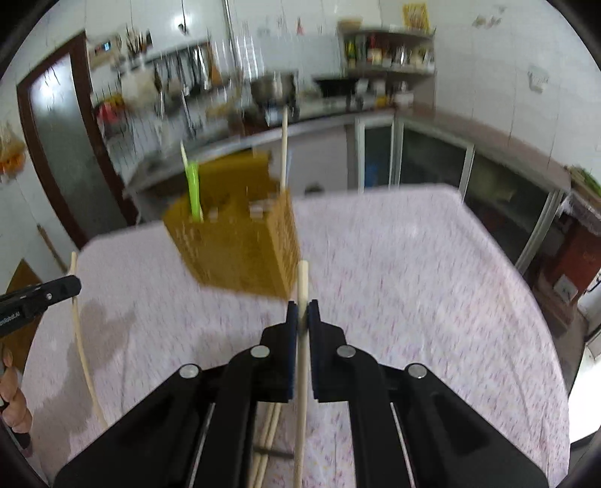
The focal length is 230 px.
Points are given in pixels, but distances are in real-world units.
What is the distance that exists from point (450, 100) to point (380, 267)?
1.759 meters

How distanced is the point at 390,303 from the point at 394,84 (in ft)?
6.345

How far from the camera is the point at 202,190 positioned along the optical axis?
11.89 inches

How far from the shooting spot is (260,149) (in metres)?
1.001

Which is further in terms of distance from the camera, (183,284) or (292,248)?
(183,284)

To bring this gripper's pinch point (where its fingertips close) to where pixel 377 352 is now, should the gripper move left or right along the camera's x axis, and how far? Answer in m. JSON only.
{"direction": "right", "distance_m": 0.082}

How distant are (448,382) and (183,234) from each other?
349 mm

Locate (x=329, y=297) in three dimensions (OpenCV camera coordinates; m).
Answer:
(0.036, 0.065, 0.287)

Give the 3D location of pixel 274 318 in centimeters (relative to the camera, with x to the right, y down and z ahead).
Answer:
(-3.2, 8.8, 27.6)

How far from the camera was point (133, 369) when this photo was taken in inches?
8.80

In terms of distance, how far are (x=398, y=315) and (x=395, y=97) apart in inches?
68.53

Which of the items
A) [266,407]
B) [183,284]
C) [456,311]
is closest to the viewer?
[266,407]

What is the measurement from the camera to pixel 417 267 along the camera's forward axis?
0.298 metres

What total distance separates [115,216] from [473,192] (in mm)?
2293

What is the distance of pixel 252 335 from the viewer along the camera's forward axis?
26.0cm

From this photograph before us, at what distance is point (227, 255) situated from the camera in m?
0.262

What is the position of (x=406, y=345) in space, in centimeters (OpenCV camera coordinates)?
(11.7, 11.0, 22.0)

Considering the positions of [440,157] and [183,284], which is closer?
[183,284]

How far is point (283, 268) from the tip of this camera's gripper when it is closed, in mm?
145

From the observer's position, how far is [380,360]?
0.701ft

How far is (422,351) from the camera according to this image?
8.29 inches

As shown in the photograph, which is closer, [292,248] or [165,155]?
[292,248]

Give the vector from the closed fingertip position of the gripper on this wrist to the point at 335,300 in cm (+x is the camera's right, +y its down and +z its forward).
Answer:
(4.2, 3.0, 15.4)

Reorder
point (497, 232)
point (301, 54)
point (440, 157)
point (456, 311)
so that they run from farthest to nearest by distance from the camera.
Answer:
point (301, 54)
point (440, 157)
point (497, 232)
point (456, 311)

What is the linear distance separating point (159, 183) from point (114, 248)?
572 millimetres

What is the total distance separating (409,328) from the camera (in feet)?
0.771

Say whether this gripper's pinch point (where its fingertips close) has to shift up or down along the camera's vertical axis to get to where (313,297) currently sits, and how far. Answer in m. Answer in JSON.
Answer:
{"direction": "down", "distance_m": 0.028}
